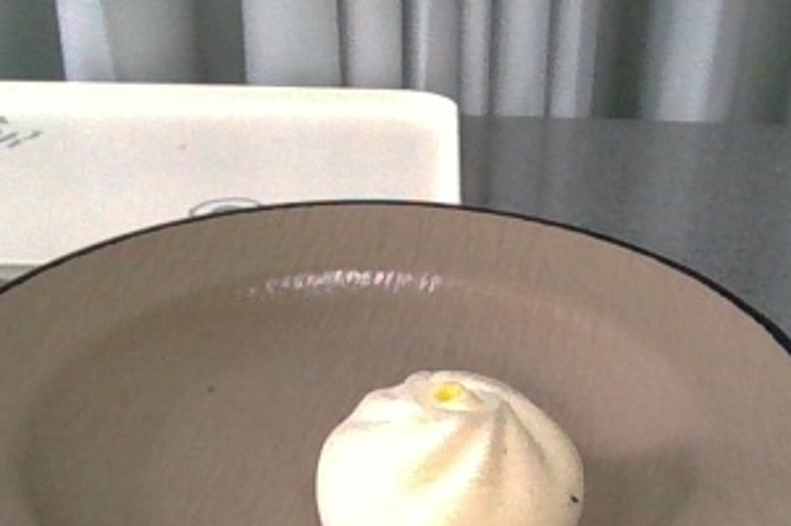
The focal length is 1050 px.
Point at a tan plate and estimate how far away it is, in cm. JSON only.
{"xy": [98, 443], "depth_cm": 26.2}
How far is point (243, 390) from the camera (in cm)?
29.3
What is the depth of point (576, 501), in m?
0.220
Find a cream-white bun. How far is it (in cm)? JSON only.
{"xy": [450, 482], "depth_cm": 20.7}
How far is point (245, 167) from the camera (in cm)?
53.6
